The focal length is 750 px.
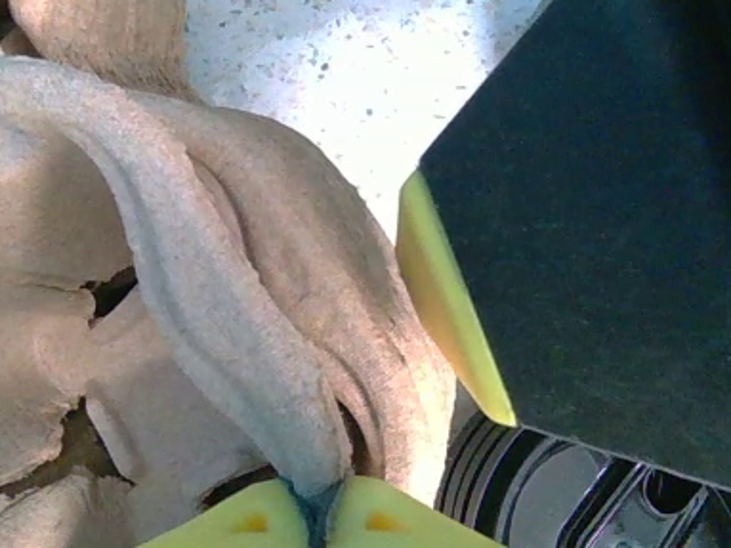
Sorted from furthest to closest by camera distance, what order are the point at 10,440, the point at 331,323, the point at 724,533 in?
1. the point at 724,533
2. the point at 10,440
3. the point at 331,323

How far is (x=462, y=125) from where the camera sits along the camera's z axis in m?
0.089

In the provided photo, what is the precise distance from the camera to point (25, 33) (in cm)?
11.8

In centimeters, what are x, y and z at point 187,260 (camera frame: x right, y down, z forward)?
(-2.2, -0.2, 9.0)

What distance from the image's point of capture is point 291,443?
0.087 meters

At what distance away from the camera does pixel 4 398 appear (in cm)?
13.1

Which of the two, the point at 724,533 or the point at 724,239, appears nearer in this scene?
the point at 724,239

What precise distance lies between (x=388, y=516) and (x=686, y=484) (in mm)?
149

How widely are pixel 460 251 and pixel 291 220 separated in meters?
0.028

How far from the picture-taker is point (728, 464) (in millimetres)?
80

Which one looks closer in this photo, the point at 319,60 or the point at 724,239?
the point at 724,239

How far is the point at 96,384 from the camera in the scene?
0.433 ft

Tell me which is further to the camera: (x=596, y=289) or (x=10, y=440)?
(x=10, y=440)

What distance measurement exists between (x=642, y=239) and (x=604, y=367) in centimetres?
1.6

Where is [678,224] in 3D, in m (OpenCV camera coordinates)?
(0.031, -0.005, 0.075)

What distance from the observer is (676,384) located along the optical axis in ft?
0.265

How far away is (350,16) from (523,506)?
0.156 metres

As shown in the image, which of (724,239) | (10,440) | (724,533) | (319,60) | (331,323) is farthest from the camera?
(319,60)

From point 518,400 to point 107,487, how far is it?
3.08 inches

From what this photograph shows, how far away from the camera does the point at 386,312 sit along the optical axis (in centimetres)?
11.1

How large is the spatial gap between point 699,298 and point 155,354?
0.088 metres

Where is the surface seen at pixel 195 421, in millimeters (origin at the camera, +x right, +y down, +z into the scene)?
(-29, 25, 124)

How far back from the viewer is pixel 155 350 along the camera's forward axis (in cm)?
12.9
